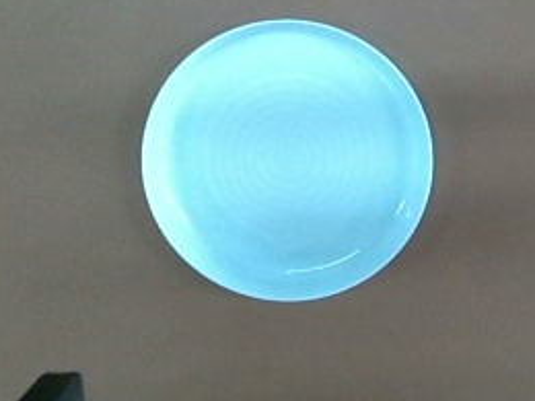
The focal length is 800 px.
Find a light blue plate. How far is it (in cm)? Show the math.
Location: (287, 136)
Edges: (143, 161), (431, 161)
Size in pixels = 431 − 143 = 288 px
True size ≈ 18.3 cm
Distance = focal length × true size ÷ size in pixels = 800 × 18.3 ÷ 288 = 50.8 cm
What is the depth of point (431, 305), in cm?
54.9
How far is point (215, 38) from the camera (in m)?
0.489
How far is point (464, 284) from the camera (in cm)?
54.8
